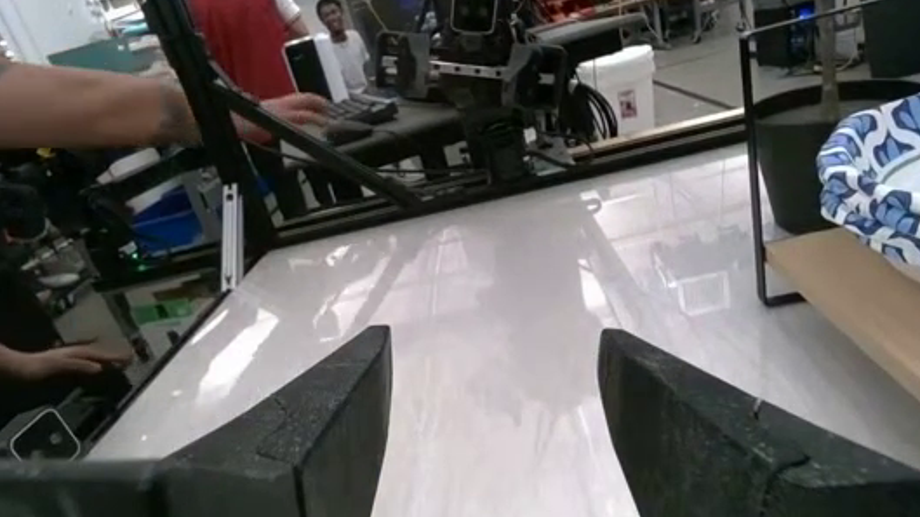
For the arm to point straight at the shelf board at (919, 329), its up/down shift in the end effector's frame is 8 centimeters down.
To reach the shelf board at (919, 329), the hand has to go right.
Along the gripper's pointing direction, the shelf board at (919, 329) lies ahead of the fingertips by 15 centimeters.
